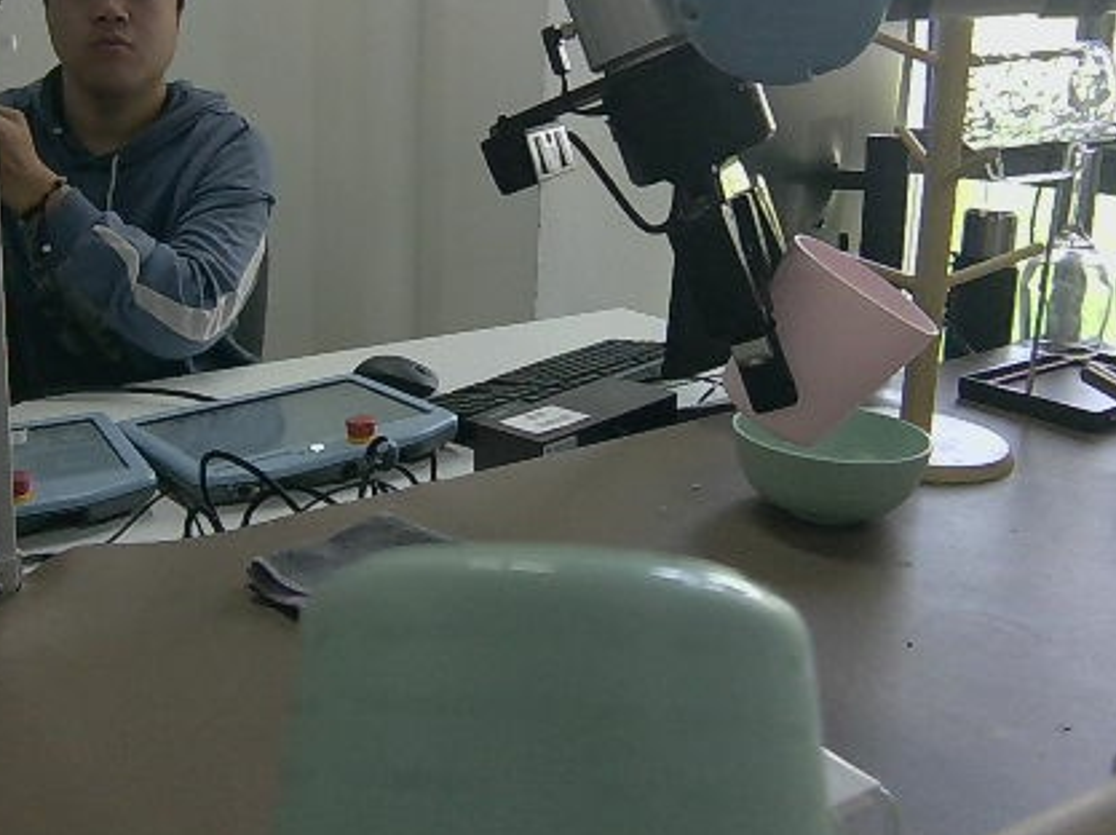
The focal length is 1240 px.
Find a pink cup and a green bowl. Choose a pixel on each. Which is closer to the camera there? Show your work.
Pink cup: at (849, 330), depth ≈ 59.2 cm
Green bowl: at (849, 477), depth ≈ 80.9 cm
Comparison: 59.2 < 80.9
Closer to the camera: pink cup
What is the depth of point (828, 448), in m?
0.92
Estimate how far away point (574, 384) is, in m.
1.45
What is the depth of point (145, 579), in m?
0.74
